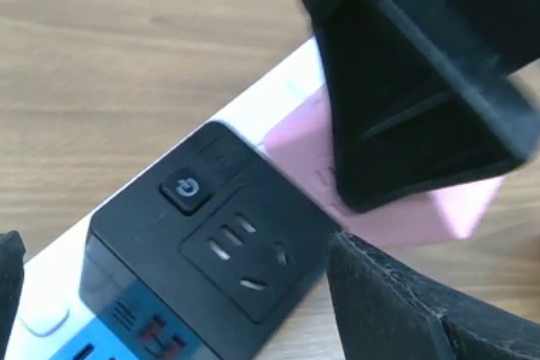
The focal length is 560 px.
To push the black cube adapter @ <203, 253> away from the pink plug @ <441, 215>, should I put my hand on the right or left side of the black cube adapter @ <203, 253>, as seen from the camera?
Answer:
right
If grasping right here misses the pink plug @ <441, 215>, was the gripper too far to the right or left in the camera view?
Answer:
left
